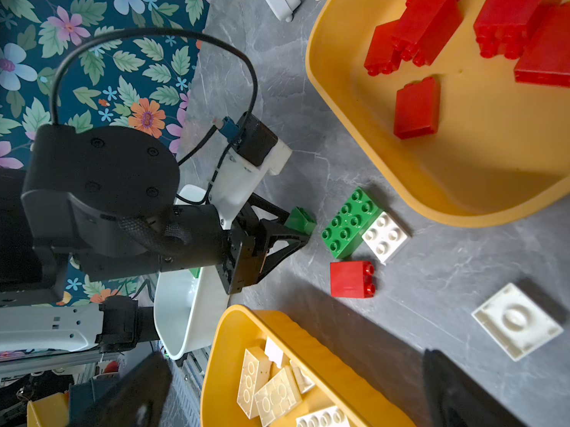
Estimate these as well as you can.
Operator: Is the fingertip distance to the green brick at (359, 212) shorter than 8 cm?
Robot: No.
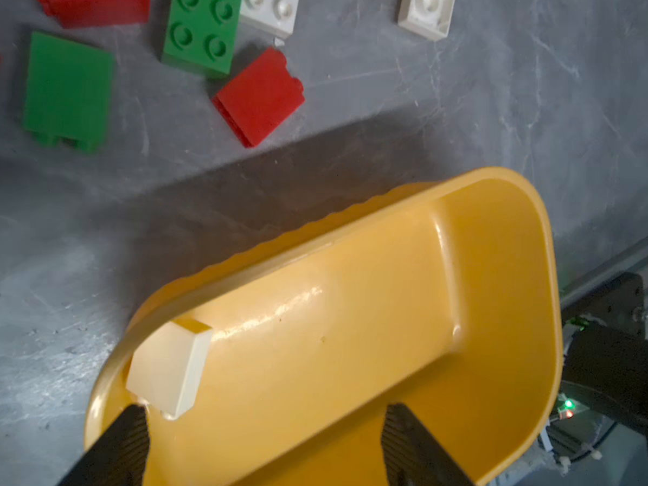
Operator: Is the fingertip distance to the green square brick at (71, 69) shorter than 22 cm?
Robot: Yes.
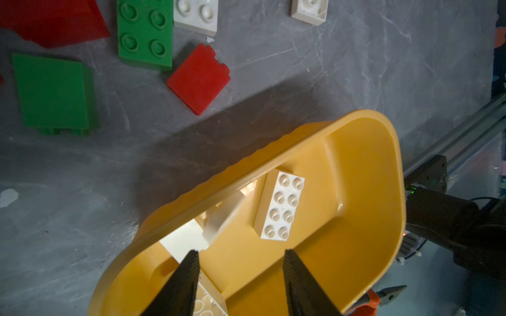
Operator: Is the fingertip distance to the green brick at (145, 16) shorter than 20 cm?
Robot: Yes.
